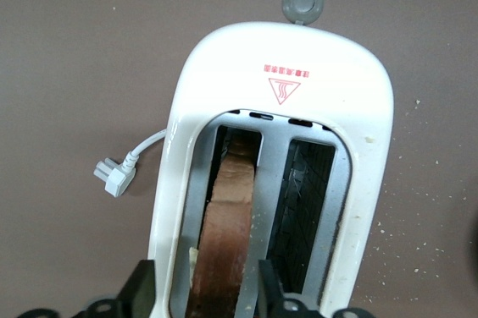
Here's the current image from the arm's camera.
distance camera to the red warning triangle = 17 cm
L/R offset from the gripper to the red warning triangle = 4 cm right
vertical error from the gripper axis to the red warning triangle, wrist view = 10 cm up
